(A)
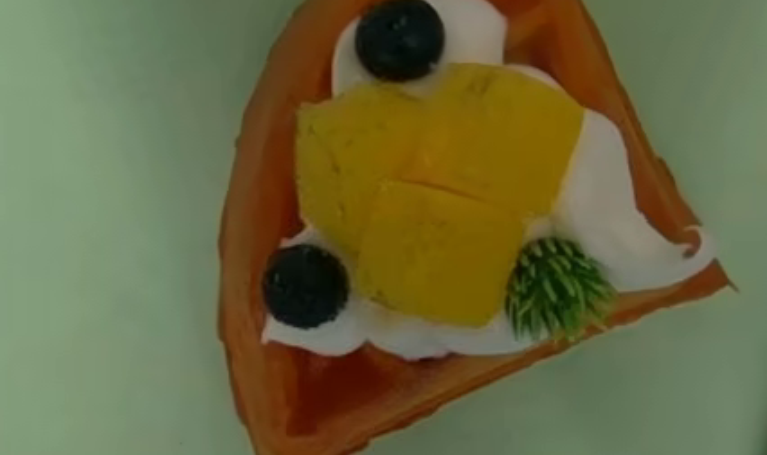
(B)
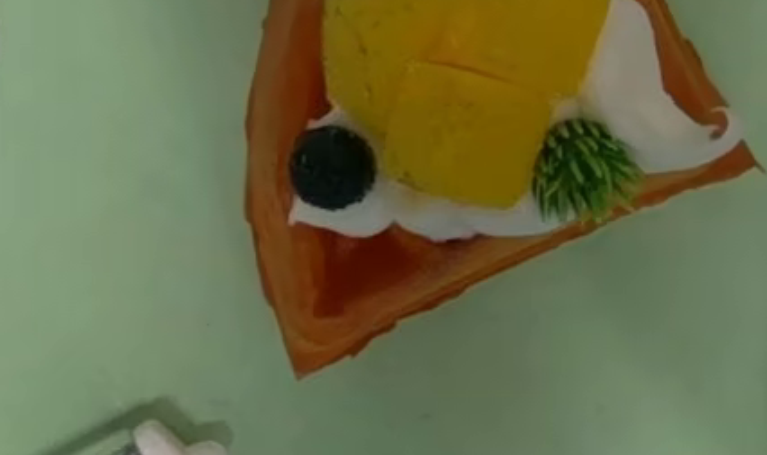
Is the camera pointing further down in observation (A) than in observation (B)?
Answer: no
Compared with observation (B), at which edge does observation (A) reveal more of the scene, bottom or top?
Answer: top
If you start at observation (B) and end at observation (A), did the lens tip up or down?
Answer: up
